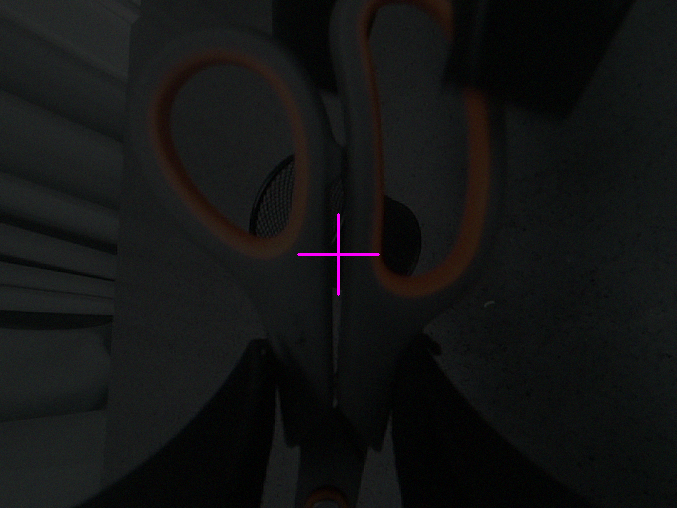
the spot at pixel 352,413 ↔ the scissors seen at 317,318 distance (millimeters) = 22
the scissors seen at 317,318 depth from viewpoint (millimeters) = 106
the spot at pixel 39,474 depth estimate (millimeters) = 493
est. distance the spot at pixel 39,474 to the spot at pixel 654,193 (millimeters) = 559
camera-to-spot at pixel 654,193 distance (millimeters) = 306
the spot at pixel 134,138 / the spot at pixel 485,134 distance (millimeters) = 66
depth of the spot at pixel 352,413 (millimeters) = 109
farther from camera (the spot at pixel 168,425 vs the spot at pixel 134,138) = spot at pixel 168,425
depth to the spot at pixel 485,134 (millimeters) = 98
